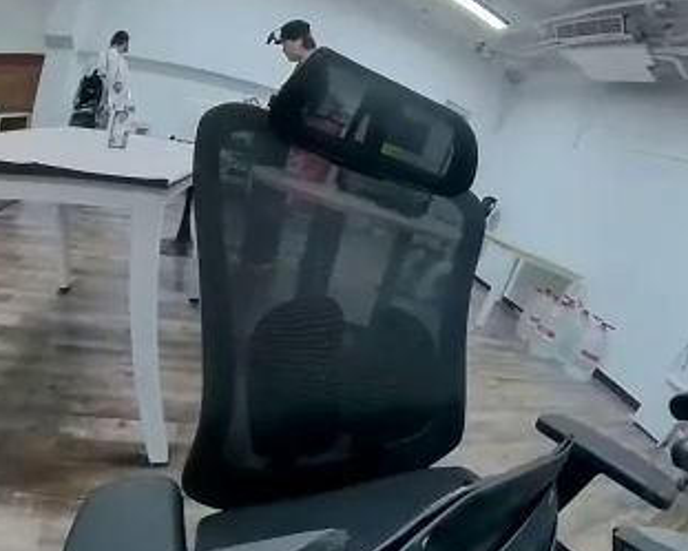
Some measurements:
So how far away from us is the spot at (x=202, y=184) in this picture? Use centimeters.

Around 49 cm

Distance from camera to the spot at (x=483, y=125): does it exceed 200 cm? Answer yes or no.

Yes

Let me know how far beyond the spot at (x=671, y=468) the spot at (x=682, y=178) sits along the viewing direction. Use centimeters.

Around 80 cm

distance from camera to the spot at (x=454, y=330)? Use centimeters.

Around 60 cm

